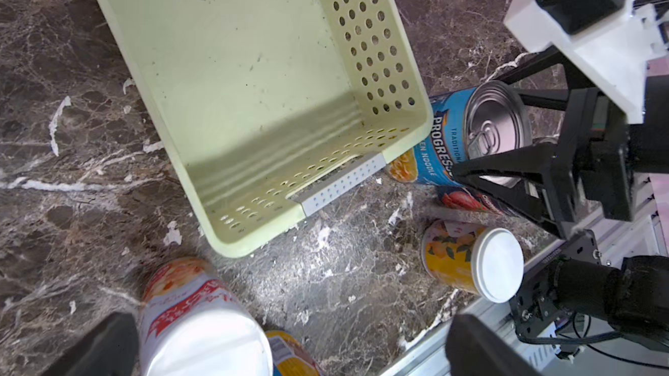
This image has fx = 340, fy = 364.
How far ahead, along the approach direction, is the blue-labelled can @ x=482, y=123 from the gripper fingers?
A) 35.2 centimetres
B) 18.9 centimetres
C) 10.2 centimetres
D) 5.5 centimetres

B

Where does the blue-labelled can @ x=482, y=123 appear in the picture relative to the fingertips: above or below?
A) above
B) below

A

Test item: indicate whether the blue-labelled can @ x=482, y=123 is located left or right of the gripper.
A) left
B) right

B

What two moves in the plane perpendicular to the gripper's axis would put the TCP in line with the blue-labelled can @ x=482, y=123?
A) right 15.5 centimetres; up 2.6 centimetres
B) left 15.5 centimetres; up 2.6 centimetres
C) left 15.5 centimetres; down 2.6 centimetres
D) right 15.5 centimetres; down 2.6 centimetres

D

